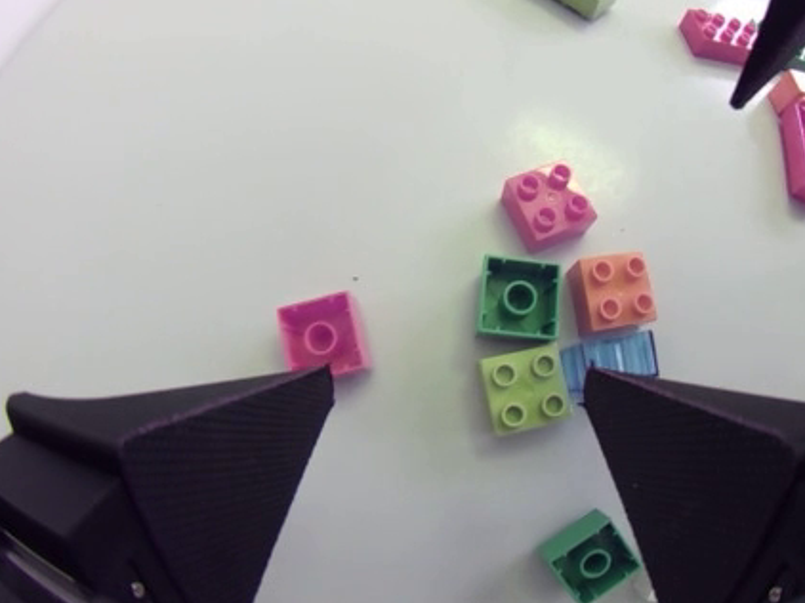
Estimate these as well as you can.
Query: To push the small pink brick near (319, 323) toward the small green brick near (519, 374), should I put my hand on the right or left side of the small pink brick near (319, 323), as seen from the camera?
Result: left
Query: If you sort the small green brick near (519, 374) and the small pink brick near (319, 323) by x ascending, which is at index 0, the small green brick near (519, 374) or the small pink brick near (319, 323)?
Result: the small pink brick
